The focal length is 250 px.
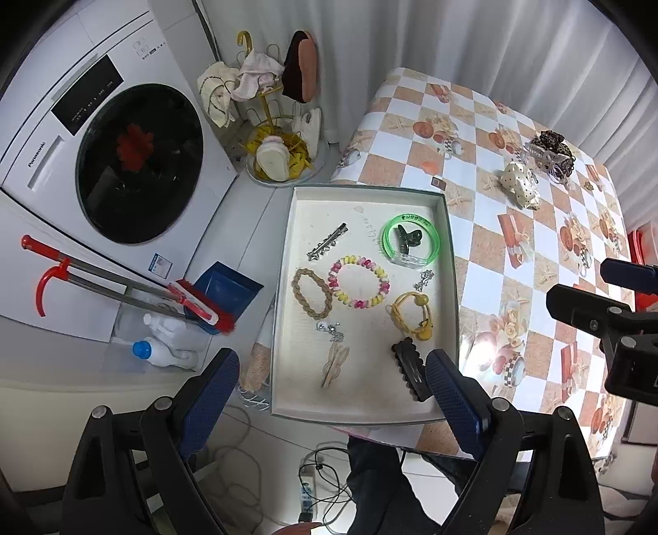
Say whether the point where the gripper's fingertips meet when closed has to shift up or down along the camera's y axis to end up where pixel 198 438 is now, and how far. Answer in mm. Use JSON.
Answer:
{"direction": "down", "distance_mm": 19}

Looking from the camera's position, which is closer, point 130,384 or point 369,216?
point 369,216

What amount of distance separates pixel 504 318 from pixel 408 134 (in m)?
0.352

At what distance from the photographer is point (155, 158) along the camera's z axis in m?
0.566

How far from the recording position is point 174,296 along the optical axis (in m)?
0.666

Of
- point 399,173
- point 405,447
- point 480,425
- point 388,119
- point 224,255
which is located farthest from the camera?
point 224,255

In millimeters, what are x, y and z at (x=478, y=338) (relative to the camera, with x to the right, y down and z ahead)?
(198, 76, 295)

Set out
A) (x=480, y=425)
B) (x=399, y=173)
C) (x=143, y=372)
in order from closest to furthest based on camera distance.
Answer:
1. (x=480, y=425)
2. (x=399, y=173)
3. (x=143, y=372)

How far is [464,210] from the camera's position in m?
0.348

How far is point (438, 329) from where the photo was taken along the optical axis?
11.66 inches

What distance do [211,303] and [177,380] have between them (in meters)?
0.294

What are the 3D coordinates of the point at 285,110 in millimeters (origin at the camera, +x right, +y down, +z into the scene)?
(-213, -789, 965)

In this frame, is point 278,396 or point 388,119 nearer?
point 278,396

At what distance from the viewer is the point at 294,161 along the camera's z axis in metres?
1.016

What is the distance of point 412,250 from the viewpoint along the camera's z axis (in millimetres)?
327

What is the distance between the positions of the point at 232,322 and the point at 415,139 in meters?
0.749

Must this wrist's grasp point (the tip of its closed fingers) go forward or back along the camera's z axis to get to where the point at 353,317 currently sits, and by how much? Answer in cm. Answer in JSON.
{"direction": "forward", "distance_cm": 17.5}

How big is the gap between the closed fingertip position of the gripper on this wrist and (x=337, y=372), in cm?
17.5

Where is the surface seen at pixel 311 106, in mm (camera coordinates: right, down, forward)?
(-88, -742, 894)

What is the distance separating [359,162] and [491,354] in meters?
0.351

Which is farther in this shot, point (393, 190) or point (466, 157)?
point (466, 157)

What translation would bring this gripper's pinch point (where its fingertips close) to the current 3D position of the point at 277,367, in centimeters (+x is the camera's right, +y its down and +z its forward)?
(-6.4, 6.7, 15.4)

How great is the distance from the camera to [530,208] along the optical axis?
0.346 metres

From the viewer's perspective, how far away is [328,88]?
2.520 feet

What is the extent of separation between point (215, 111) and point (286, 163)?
35.3 cm

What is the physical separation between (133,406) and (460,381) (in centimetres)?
65.8

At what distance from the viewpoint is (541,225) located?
0.336 meters
